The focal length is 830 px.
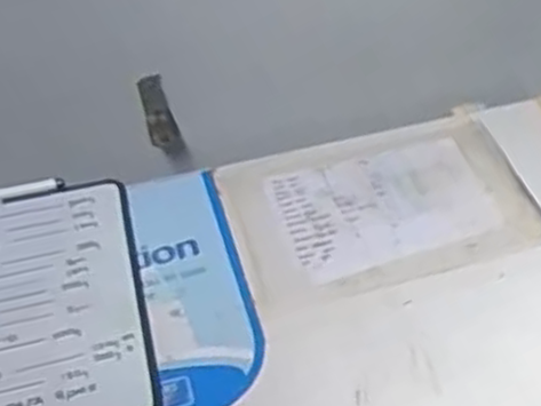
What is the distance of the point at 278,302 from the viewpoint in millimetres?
772

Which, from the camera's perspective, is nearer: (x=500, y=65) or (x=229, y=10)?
(x=229, y=10)

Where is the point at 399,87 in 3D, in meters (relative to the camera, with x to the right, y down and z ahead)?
(0.199, -0.176, 1.283)

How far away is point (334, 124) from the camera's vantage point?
4.245 ft

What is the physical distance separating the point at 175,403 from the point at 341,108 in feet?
2.284

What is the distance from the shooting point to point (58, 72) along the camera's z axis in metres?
1.071

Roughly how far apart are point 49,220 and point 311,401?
0.353 m

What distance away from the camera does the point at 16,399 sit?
70.1 centimetres

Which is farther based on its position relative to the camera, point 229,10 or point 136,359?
point 229,10

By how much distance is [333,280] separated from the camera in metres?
0.783

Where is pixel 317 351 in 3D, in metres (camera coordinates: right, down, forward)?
(0.040, 0.128, 0.708)

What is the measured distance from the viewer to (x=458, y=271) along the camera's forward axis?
759mm

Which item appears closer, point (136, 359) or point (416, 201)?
point (136, 359)

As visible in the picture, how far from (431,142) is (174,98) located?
37.5 cm

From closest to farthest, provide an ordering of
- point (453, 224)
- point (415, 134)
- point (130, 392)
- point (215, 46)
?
point (130, 392), point (453, 224), point (415, 134), point (215, 46)

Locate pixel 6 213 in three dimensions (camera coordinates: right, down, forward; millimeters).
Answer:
(-261, 13, 890)

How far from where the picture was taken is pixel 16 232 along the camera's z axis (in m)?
0.864

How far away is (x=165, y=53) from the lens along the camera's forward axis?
1036mm

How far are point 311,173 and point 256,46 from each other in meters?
0.248

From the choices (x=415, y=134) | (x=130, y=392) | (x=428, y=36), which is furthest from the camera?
(x=428, y=36)

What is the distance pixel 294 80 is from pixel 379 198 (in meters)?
0.383

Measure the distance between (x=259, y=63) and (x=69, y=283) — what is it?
1.439 feet

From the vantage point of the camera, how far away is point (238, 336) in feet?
2.392
